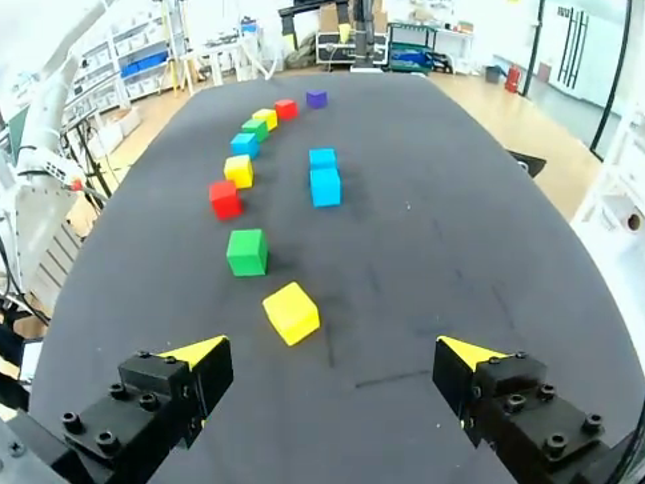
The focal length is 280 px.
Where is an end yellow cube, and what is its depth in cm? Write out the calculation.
Location: (292, 312)
Endpoints: (274, 326), (313, 300)
Apparent size = √((313 - 274)² + (326 - 300)²) = 47 px
Actual size ≈ 3.3 cm
Distance from the camera = focal length × actual size / apparent size = 280 × 3.3 / 47 = 19.7 cm
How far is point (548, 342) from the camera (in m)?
0.195
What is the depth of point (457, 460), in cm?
14.0
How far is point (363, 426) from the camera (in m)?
0.163
